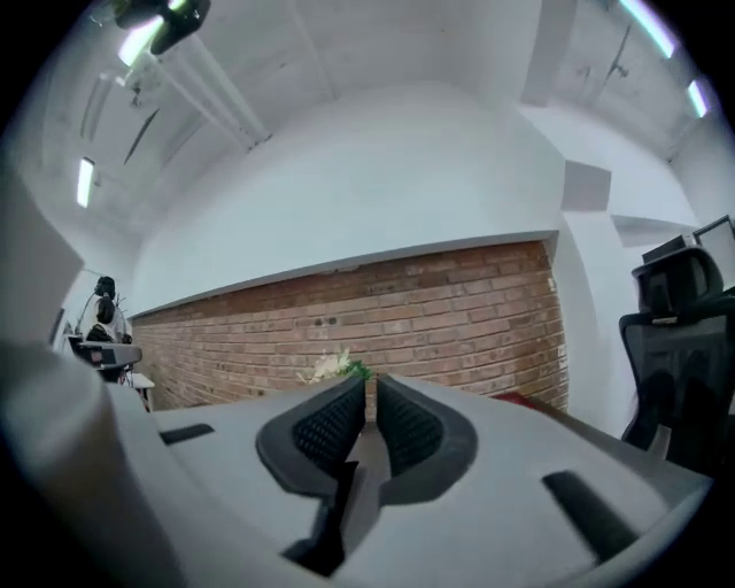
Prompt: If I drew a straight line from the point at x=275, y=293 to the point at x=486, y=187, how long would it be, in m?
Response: about 1.174 m

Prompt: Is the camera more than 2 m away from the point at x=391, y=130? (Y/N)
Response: N

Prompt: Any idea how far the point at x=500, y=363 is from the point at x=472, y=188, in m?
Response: about 0.754 m

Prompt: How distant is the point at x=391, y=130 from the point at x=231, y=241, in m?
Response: about 1.198 m

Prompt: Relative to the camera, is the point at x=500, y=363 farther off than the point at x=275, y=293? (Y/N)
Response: N

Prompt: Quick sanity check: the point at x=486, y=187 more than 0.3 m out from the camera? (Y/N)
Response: Y

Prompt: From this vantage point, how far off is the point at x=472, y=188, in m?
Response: about 0.632 m

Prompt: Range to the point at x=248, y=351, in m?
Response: about 0.839 m

